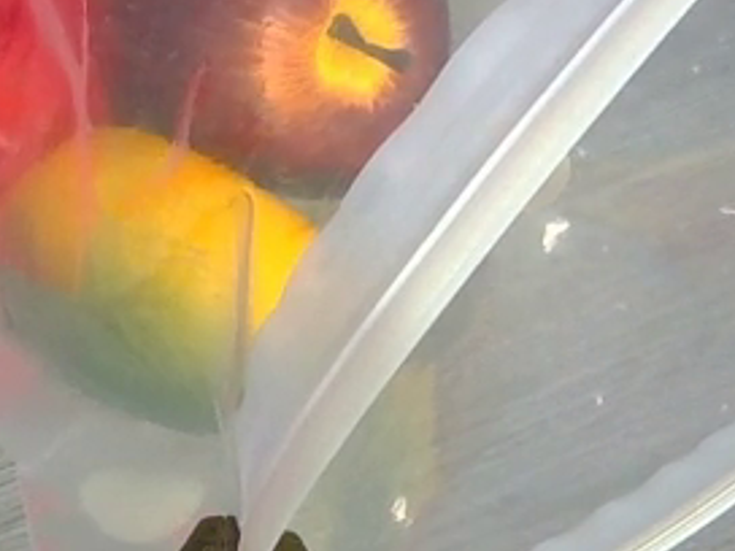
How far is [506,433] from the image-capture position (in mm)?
374

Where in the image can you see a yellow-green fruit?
[147,271]

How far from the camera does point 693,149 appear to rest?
370mm

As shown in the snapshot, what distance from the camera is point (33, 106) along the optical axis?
0.908 feet

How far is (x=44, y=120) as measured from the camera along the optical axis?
0.276m

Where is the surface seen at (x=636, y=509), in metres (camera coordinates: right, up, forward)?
(0.098, -0.086, 0.391)

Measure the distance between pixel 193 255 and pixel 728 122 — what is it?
0.674 ft

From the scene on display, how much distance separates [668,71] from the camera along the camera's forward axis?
1.186 ft

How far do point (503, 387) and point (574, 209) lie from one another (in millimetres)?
63

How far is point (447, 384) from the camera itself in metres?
0.364

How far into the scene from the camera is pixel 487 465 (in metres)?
0.374

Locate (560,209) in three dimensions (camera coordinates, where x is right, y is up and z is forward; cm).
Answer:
(6.2, 2.1, 36.2)

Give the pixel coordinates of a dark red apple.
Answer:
(271, 22)

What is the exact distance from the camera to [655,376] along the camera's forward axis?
385 millimetres
